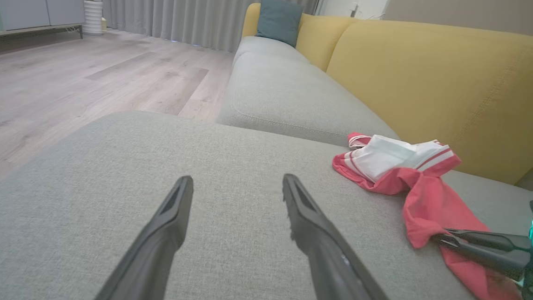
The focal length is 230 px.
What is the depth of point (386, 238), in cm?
25.4
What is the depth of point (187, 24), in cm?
326.1
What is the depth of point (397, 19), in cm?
135.5
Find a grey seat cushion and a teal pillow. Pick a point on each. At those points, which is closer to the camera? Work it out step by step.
Grey seat cushion: pixel (32, 247), depth ≈ 18.8 cm
Teal pillow: pixel (280, 13), depth ≈ 237.3 cm
Compare the depths: 18.8 < 237.3
Closer: grey seat cushion
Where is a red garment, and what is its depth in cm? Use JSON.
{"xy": [435, 209], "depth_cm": 26.9}
